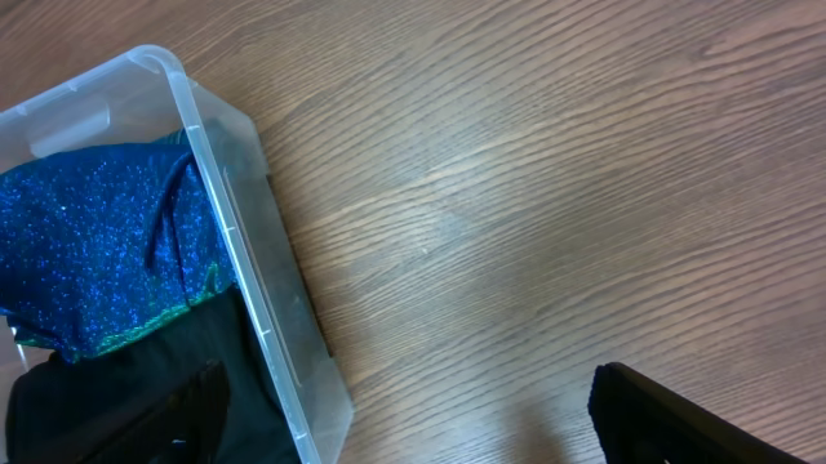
I need the distance from the fingertips to the glittery blue cloth @ [116, 258]. [centimeters] Leave out the unit.
=> 34.1
Give the lateral move that would center the gripper on the container @ [133, 98]. [centimeters] Leave out the unit. Count right as positive.
=> -24.1
How much up or down, in gripper terms, separates the jaws' aim from the container @ [133, 98] in centimeters? Leave out the unit. Use signs: + is up.
=> +2.6
How far in front of the end effector tip, along its axis, is the container @ [133, 98] in centimeters? Leave out the unit.
=> 30.1
